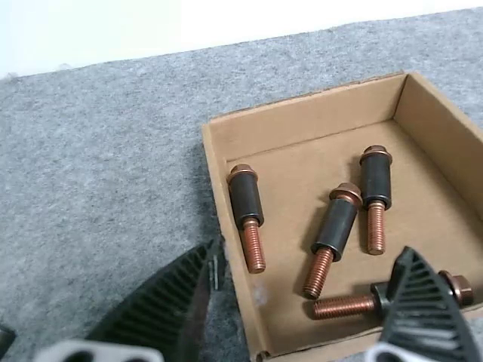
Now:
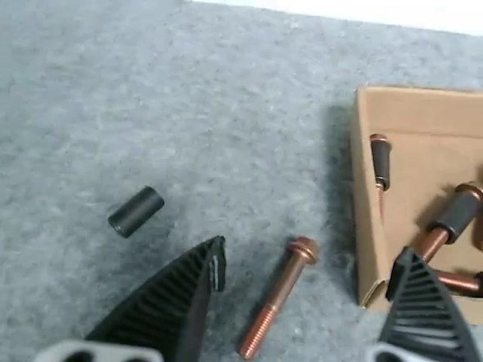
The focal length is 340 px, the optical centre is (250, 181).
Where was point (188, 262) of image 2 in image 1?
on the gripper
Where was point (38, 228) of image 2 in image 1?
out of view
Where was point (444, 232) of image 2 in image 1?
[327, 252]
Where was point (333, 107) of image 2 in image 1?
[195, 146]
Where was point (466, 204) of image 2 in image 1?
[339, 214]
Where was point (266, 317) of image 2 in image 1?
out of view
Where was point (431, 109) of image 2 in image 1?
[283, 122]
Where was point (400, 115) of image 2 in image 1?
[257, 137]
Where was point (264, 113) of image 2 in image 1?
[123, 177]
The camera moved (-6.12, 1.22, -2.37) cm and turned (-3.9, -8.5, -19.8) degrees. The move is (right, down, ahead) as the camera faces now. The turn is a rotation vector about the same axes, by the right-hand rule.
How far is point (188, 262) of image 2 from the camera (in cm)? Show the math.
Match in image 1: it moves with the camera, so can't triangulate
Depth ≈ 10.8 cm
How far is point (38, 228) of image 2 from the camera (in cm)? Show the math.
Match in image 1: out of view, so can't triangulate
Depth ≈ 22.7 cm
